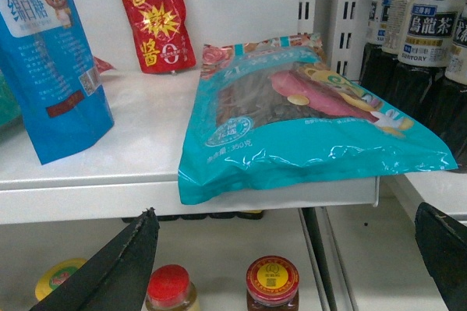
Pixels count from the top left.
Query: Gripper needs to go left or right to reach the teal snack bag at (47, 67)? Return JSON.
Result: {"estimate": "left"}
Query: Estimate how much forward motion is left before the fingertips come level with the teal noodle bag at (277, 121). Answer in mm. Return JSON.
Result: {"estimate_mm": 159}
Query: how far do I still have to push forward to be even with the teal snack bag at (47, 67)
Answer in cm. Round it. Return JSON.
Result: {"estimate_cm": 18}
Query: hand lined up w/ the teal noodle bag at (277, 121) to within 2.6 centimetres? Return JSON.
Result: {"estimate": false}
